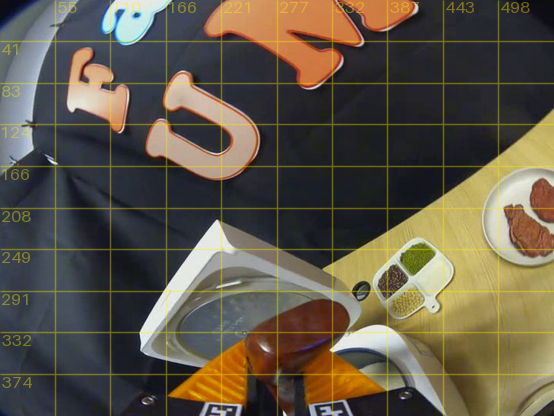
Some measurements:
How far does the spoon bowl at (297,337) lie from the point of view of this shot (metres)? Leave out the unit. 0.077
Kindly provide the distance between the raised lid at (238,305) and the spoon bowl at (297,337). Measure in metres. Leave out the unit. 0.162
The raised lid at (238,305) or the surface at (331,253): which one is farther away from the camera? surface at (331,253)
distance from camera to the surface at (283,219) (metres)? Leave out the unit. 0.704
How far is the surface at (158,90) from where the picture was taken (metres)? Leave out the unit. 0.490
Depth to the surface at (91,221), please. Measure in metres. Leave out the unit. 0.751
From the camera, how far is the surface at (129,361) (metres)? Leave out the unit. 0.590
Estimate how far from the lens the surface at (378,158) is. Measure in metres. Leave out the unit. 0.540
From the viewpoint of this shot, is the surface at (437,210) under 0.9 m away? yes
